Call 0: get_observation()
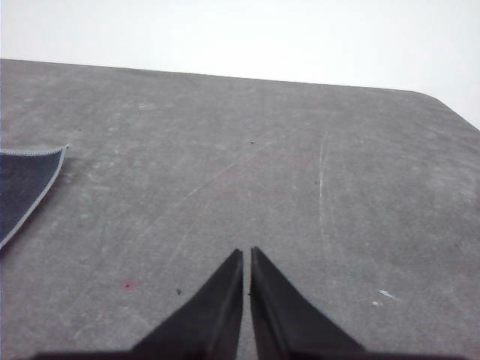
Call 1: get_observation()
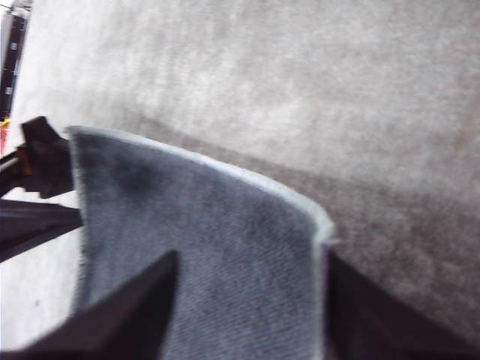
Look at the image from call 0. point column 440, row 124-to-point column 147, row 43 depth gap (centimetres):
9.0
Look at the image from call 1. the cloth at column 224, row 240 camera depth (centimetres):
15.3
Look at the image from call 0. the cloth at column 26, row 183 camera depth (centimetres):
33.8
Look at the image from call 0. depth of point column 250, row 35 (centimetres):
65.0
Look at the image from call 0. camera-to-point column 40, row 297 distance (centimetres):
23.4
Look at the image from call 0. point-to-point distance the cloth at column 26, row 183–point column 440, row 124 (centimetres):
59.7
